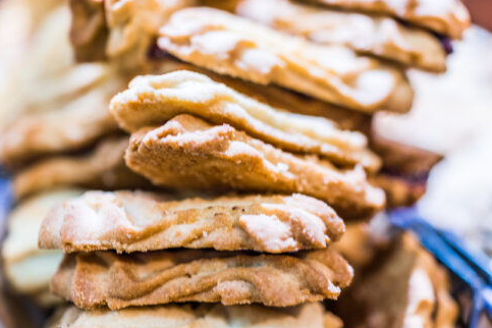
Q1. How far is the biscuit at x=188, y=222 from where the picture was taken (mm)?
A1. The biscuit at x=188, y=222 lies at roughly 172mm from the camera.

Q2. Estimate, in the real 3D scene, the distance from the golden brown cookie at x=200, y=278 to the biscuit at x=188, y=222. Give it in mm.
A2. distance from the golden brown cookie at x=200, y=278 to the biscuit at x=188, y=222 is roughly 13mm

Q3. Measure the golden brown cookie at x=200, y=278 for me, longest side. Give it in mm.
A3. Measured end to end, the golden brown cookie at x=200, y=278 is approximately 70mm.

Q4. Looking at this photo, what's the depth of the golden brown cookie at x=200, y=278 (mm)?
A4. Relative to the camera, the golden brown cookie at x=200, y=278 sits at a depth of 172mm.

